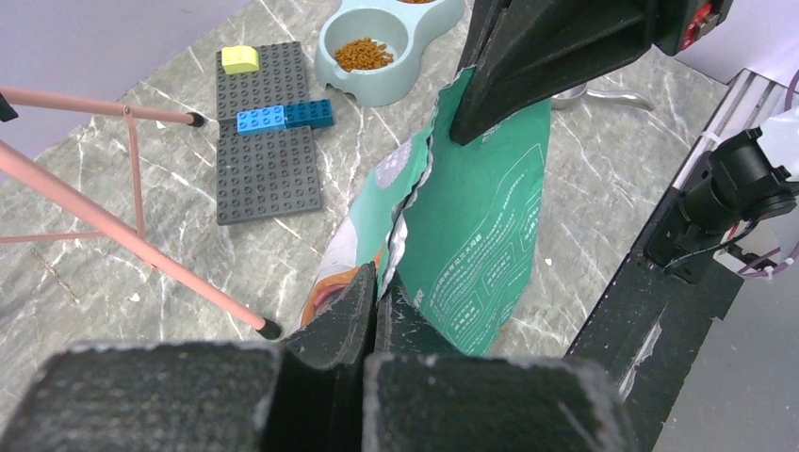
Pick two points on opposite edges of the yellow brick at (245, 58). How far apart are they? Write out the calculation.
Actual size ≈ 5.2 cm
Opposite edges: (221, 61), (259, 57)
Size in the image = √((259 − 221)² + (61 − 57)²) = 38 px
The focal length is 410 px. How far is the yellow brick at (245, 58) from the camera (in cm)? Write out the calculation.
Depth = focal length × actual size ÷ size in the image = 410 × 5.2 ÷ 38 = 56.1 cm
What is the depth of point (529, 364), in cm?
3.3
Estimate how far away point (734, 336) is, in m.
0.47
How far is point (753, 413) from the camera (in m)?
0.44
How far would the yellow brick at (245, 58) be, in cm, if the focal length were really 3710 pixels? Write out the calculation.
Depth = focal length × actual size ÷ size in the image = 3710 × 5.2 ÷ 38 = 507.7 cm
